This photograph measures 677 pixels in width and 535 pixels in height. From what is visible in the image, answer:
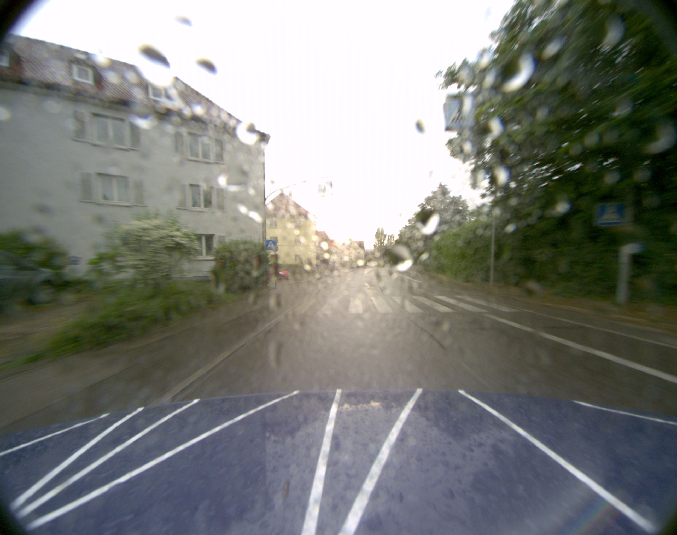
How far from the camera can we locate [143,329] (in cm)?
516

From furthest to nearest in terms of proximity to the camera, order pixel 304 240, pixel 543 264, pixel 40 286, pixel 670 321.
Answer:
pixel 304 240
pixel 543 264
pixel 40 286
pixel 670 321

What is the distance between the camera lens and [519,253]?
10876 mm

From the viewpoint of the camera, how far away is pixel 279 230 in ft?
124

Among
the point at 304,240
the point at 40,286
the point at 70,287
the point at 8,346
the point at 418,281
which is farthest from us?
the point at 304,240

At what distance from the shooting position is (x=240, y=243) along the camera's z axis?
11846 mm

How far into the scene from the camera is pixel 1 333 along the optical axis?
16.0ft

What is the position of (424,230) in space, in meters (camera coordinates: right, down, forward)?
(13.18, -6.10, 37.01)

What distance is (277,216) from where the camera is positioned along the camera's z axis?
37.2 m

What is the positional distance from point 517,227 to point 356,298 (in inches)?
339

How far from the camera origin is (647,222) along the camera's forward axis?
20.3 ft

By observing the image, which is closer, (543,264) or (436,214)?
(543,264)

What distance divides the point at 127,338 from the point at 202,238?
1015 cm

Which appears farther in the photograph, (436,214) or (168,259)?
(436,214)

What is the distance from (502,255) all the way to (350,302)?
27.3ft

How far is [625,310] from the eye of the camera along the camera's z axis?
21.3 ft

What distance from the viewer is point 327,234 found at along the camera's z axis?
68.9 meters

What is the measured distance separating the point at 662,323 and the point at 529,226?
620 cm

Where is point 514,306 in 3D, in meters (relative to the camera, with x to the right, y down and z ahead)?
(6.47, 1.34, 8.79)

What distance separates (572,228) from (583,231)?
1604 mm

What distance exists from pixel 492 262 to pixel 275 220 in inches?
1243

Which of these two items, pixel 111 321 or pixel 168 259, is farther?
pixel 168 259

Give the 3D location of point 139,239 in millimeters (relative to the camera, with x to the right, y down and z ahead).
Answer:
(-4746, -720, 5636)
